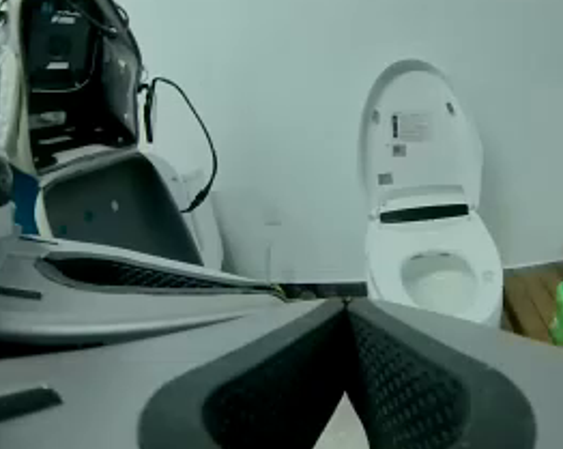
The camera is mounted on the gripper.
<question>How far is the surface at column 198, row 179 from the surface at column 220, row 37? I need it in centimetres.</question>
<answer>57.4 centimetres</answer>
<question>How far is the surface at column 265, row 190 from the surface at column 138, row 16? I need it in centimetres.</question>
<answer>95.4 centimetres</answer>
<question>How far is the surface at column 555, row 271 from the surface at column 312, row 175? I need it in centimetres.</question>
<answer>109.4 centimetres</answer>
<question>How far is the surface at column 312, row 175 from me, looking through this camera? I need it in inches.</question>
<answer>50.2 inches</answer>
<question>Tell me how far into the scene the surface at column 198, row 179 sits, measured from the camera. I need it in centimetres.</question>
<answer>132.9 centimetres</answer>
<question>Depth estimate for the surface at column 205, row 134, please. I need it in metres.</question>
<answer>1.357 metres</answer>
